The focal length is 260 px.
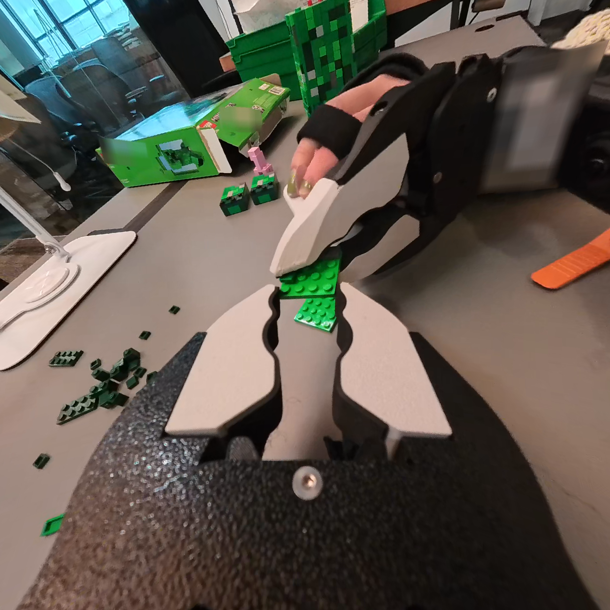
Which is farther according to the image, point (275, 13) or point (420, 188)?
point (275, 13)

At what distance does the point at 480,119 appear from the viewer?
0.440 feet

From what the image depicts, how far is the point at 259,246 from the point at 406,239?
169 mm

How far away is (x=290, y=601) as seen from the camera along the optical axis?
3.7cm

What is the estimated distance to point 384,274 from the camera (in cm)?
20.9

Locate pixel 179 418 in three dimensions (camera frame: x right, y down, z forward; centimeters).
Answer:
(-3.2, 2.9, 6.5)

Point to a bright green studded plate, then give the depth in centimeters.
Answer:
(310, 287), 13.4 centimeters

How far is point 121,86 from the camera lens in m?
2.779

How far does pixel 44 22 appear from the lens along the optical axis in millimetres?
3831

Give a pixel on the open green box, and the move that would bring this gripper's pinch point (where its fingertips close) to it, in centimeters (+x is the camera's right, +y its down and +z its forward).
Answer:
[171,148], offset (-22.4, -25.2, 28.5)

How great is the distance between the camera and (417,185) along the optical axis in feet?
0.497

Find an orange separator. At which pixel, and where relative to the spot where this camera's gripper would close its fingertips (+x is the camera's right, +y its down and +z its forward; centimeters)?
[574,264], offset (17.2, -1.7, 2.0)

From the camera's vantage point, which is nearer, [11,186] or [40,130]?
[40,130]

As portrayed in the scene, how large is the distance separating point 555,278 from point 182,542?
0.223 meters

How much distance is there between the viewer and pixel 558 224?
0.633 ft

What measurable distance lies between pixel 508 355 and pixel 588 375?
1.31 inches

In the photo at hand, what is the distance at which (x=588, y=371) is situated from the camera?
13.2 cm

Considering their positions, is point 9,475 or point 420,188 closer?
point 420,188

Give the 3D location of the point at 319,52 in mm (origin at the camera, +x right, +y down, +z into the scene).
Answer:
(17, -288, 292)

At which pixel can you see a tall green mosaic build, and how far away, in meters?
(327, 49), 0.292 meters

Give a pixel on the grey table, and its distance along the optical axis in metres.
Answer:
(198,257), 0.303 metres

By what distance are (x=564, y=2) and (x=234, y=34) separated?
3413 mm

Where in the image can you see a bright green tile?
(52,525)
